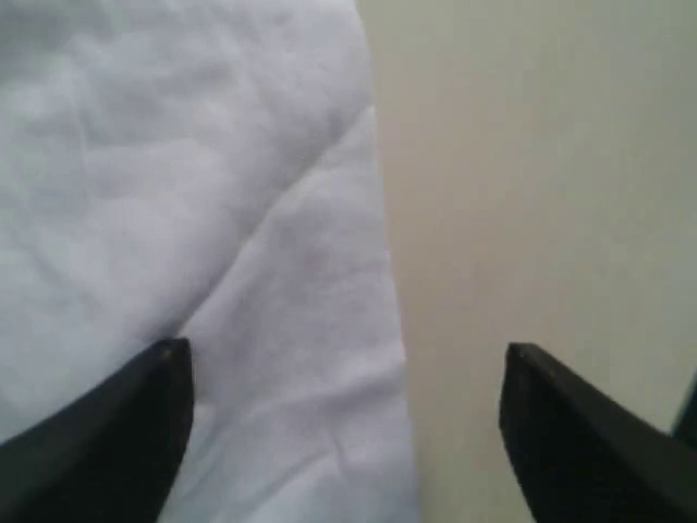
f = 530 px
Tell me how far into the scene pixel x=188, y=495 sits, measured from the camera. (Unit: cm) Round it.
Answer: 13 centimetres
Report the point-to-point distance between pixel x=478, y=149 and pixel x=188, y=495. (Unit: cm) Round it.
Answer: 11 centimetres
Let me know the depth of pixel x=412, y=289. (Unit: cm) Round it.
Answer: 15 centimetres
Out of pixel x=253, y=471 and pixel x=611, y=107, which one is the farther away?
Answer: pixel x=611, y=107
Would you say pixel x=173, y=177 sits under 20 centimetres away from the camera?
Answer: yes
